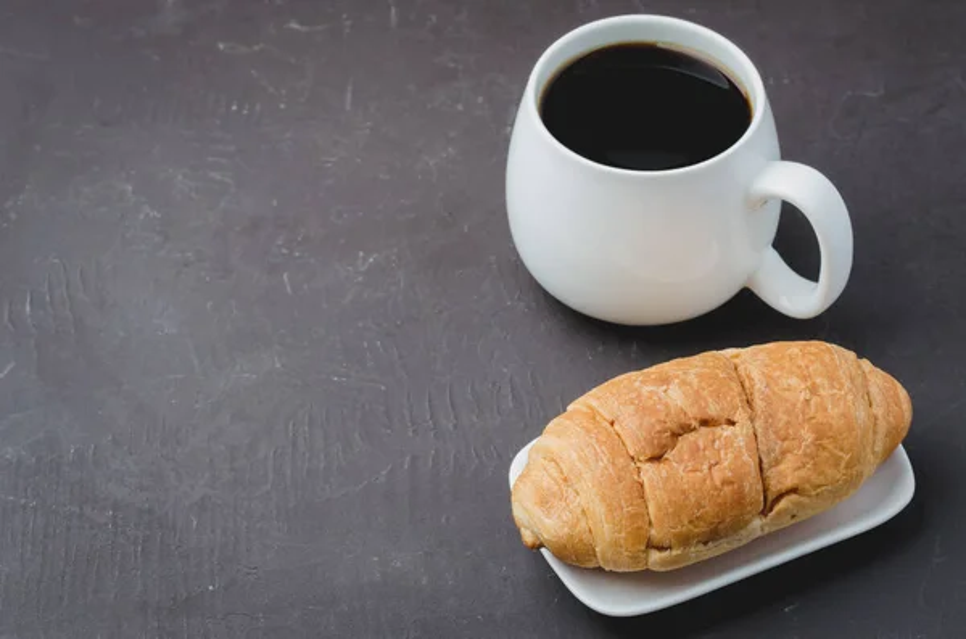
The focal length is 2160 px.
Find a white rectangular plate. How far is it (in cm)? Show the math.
Pixel: (743, 557)
Endpoints: (575, 593), (910, 499)
Size in pixels = sqrt((910 - 575)^2 + (593 - 499)^2) = 348 px
True size: about 12.1 cm
Depth = focal length * true size / size in pixels = 2160 * 12.1 / 348 = 75.1 cm
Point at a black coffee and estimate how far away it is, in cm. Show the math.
Pixel: (644, 108)
Endpoints: (541, 102), (751, 115)
Size in pixels = sqrt((751 - 541)^2 + (115 - 102)^2) = 210 px
True size: about 7.7 cm
Depth = focal length * true size / size in pixels = 2160 * 7.7 / 210 = 79.2 cm
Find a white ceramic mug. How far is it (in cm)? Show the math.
Pixel: (670, 208)
Endpoints: (509, 153), (850, 263)
Size in pixels = sqrt((850 - 509)^2 + (263 - 153)^2) = 358 px
True size: about 12.9 cm
Depth = focal length * true size / size in pixels = 2160 * 12.9 / 358 = 77.8 cm
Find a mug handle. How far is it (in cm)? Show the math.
Pixel: (825, 229)
Endpoints: (802, 164), (807, 317)
Size in pixels = sqrt((807 - 802)^2 + (317 - 164)^2) = 153 px
True size: about 5.5 cm
Depth = focal length * true size / size in pixels = 2160 * 5.5 / 153 = 77.6 cm
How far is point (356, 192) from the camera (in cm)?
88.6
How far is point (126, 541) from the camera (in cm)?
78.3
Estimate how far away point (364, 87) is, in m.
0.926
